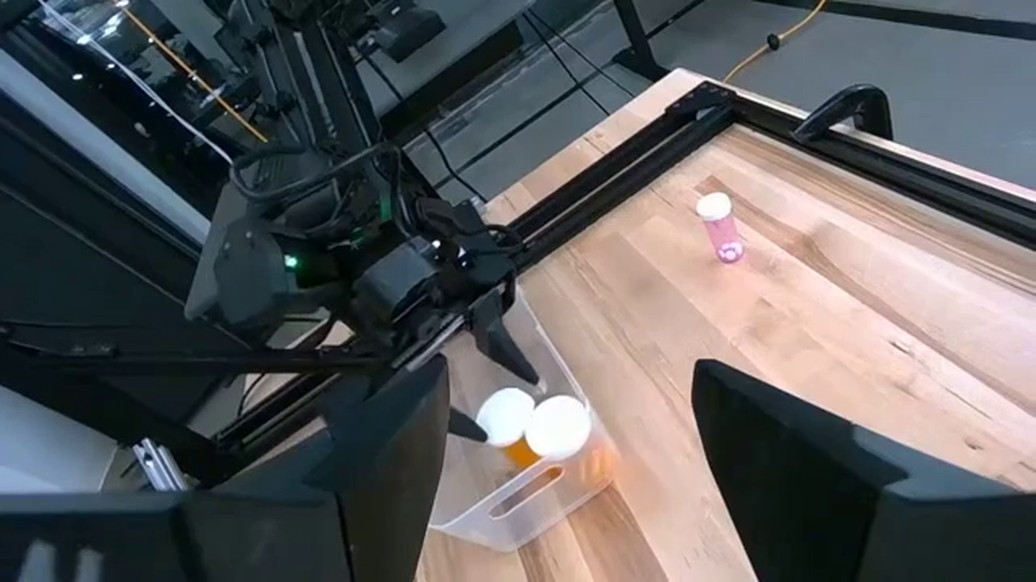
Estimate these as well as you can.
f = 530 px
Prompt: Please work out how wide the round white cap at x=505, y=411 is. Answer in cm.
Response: 3.6 centimetres

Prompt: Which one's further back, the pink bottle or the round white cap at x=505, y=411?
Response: the pink bottle

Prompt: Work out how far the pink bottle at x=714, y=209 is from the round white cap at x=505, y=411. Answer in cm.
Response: 23.6 centimetres

